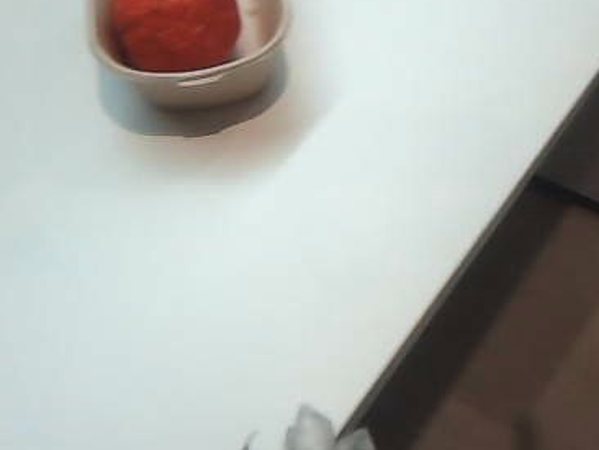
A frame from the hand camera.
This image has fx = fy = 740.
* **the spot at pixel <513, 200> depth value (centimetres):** 41
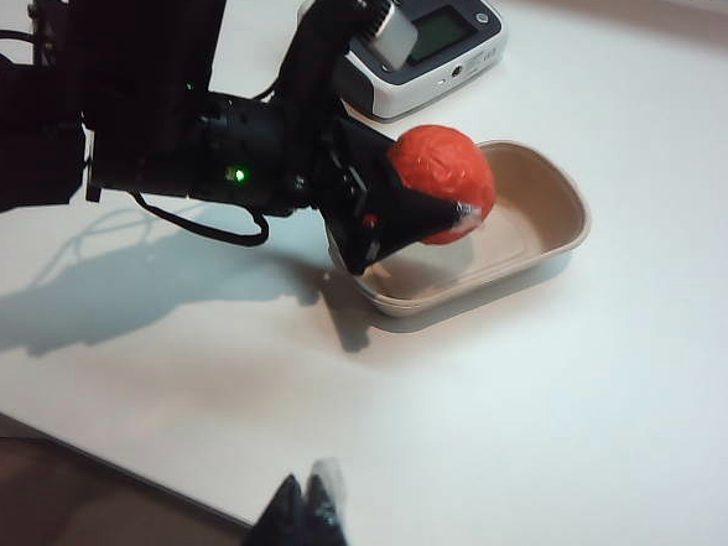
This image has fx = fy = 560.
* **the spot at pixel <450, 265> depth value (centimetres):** 44
